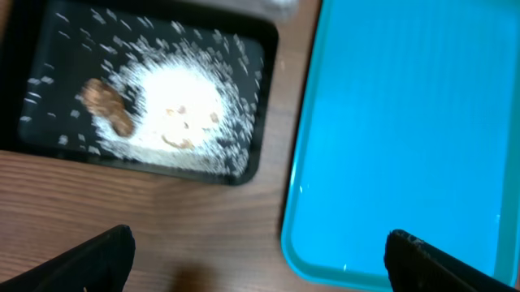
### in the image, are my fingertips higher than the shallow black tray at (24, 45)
no

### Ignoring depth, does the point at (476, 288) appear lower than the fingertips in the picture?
yes

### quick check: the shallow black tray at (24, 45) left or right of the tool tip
left

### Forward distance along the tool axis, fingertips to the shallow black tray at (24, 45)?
~0.220 metres

